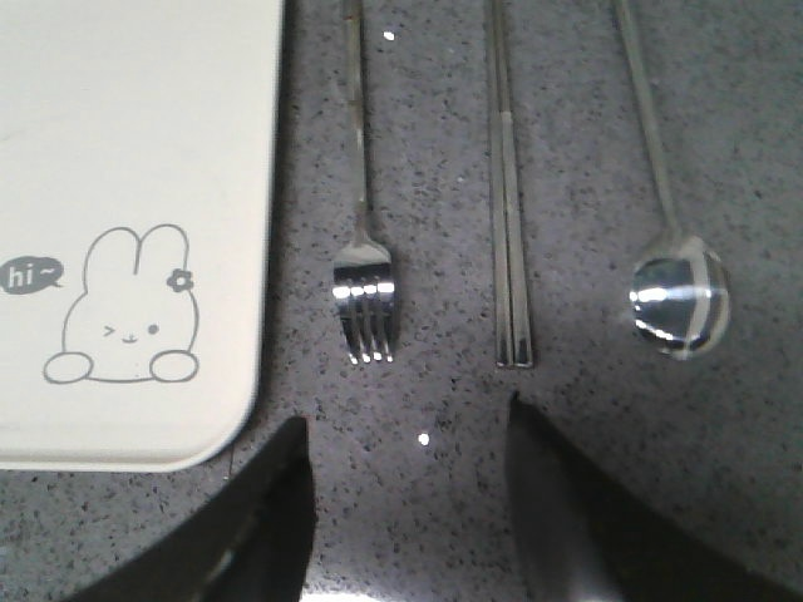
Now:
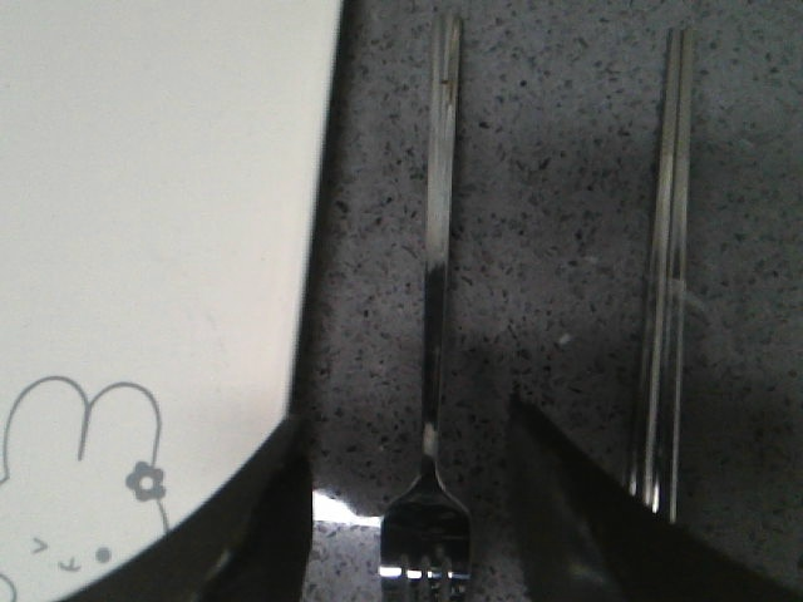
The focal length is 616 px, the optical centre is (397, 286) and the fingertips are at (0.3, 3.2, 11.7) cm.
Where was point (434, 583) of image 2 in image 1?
[371, 299]
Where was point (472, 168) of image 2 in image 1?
[375, 74]
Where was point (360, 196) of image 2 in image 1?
[307, 100]
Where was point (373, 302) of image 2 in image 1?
[321, 159]
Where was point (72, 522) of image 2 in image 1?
[130, 312]
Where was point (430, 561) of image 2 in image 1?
[366, 279]
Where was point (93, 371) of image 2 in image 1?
[142, 221]
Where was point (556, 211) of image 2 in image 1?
[430, 90]
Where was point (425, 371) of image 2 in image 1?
[357, 192]
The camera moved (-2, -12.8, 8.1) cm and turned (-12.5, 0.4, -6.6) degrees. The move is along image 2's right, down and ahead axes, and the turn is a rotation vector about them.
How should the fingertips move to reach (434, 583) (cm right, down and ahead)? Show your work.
Match in image 1: (371, 299)
Lens distortion: small
With the camera's turn undone = (371, 299) rotated by (12.5, -0.4, 6.6) degrees = (373, 160)
Parallax in y = 160 - 583 = -423 px
Pixels from centre = 160 - 286 = -126 px
Depth = (focal length * move down - pixels from centre * move ahead) / parallax = (616 * (-12.8) - (-126) * 8.1) / (-423) = (-7884.8 - (-1020.6)) / (-423) = -6864.2 / (-423) = 16.2 cm
Right of the camera = (x - centre x) * depth / focal length = (434 - 397) * 16.2 / 616 = 1.0 cm
Down from the camera = (y - centre y) * depth / focal length = (583 - 286) * 16.2 / 616 = 7.8 cm
From the fingertips = (right, down, depth) - fingertips = (1.0, 7.8, 16.2) - (0.3, 3.2, 11.7) = (0.7, 4.6, 4.5) cm
Between the fingers? no
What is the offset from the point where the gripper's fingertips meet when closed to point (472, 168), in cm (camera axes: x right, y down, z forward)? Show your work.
Match in image 1: (375, 74)
Lens distortion: small
With the camera's turn undone = (375, 74) rotated by (12.5, -0.4, 6.6) degrees = (404, -93)
Parallax in y = -93 - 168 = -261 px
Pixels from centre = -93 - 286 = -379 px
Depth = (focal length * move down - pixels from centre * move ahead) / parallax = (616 * (-12.8) - (-379) * 8.1) / (-261) = (-7884.8 - (-3069.9)) / (-261) = -4814.9 / (-261) = 18.4 cm
Right of the camera = (x - centre x) * depth / focal length = (472 - 397) * 18.4 / 616 = 2.2 cm
Down from the camera = (y - centre y) * depth / focal length = (168 - 286) * 18.4 / 616 = -3.5 cm
From the fingertips = (right, down, depth) - fingertips = (2.2, -3.5, 18.4) - (0.3, 3.2, 11.7) = (1.9, -6.7, 6.7) cm
Between the fingers? no
